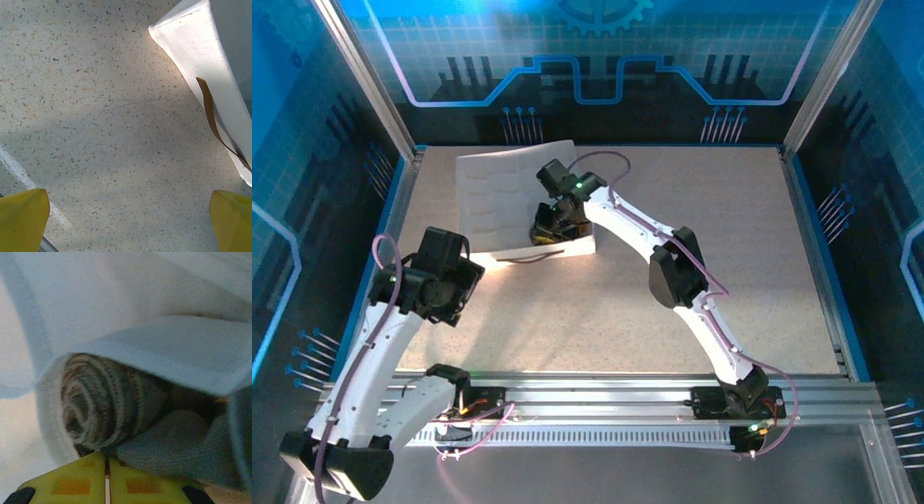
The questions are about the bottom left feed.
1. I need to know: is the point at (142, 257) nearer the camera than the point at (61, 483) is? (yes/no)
no
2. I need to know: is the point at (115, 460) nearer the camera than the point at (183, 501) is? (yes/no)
no
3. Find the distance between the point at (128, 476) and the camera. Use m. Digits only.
0.070
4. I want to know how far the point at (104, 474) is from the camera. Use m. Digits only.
0.071
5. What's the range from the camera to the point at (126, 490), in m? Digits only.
0.062
